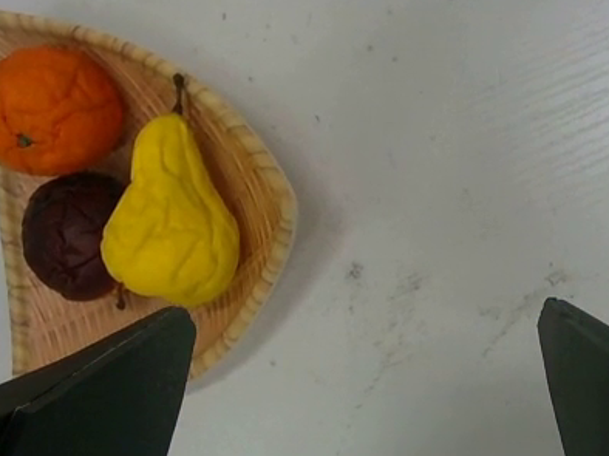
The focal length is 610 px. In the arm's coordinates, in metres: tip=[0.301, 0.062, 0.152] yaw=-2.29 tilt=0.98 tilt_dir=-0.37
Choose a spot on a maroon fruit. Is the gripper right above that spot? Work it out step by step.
Maroon fruit: pixel (67, 210)
Spot straight below the gripper: (513, 287)
Gap right in the image ≈ -0.209 m
Gap up in the image ≈ 0.039 m
Image right, in the arm's axes = (cos(yaw), sin(yaw)) = (cos(-2.29), sin(-2.29)) = (-0.659, -0.752)
Image up, in the arm's axes = (-sin(yaw), cos(yaw)) = (0.752, -0.659)
Move = gap right · image right + gap up · image up = -0.209 · (-0.659, -0.752) + 0.039 · (0.752, -0.659) = (0.167, 0.131) m
Target = tip + move = (0.301, 0.062) + (0.167, 0.131) = (0.468, 0.193) m
Length of the move = √(0.167² + 0.131²) = 0.212 m
Lined up (within 0.02 m)? 0.212 ≥ 0.02, so no
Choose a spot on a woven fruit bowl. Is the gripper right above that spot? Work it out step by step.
Woven fruit bowl: pixel (53, 326)
Spot straight below the gripper: (513, 287)
Gap right in the image ≈ -0.273 m
Gap up in the image ≈ -0.027 m
Image right, in the arm's axes = (cos(yaw), sin(yaw)) = (cos(-2.29), sin(-2.29)) = (-0.659, -0.752)
Image up, in the arm's axes = (-sin(yaw), cos(yaw)) = (0.752, -0.659)
Move = gap right · image right + gap up · image up = -0.273 · (-0.659, -0.752) + (-0.027) · (0.752, -0.659) = (0.160, 0.223) m
Target = tip + move = (0.301, 0.062) + (0.160, 0.223) = (0.461, 0.285) m
Length of the move = √(0.160² + 0.223²) = 0.274 m
Lined up (within 0.02 m)? 0.274 ≥ 0.02, so no
